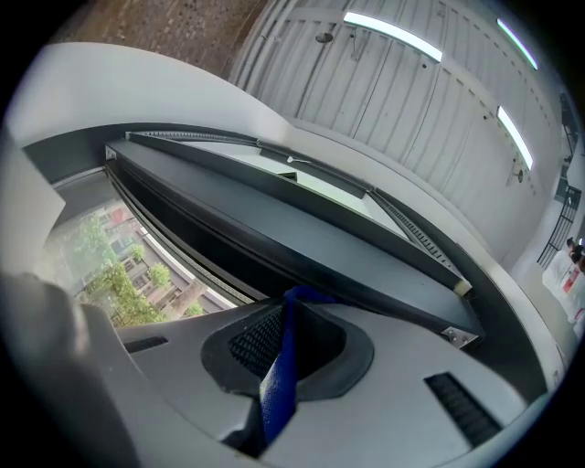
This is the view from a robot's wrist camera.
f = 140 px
1. Let me know the depth of the frame bar located at (302, 238). Use cm. Round it.
11 centimeters
2. Let me know the depth of the spot at pixel (171, 237). Use cm. Round it.
12 centimeters
3. Please estimate how far the spot at pixel (342, 210) lies from the frame bar located at (302, 238). Use cm. Round it.
6 centimeters
4. Give me the range from the camera to the spot at pixel (396, 151). Use cm. Round it.
134 centimeters
5. Guess how far the spot at pixel (403, 258) is from the lens. Use cm. Round it.
12 centimeters
6. Which of the spot at pixel (174, 237) and the spot at pixel (379, 289) is the camera farther from?
the spot at pixel (174, 237)
7. Given the spot at pixel (372, 260) and the spot at pixel (342, 210), return the one farther from the camera.
the spot at pixel (342, 210)
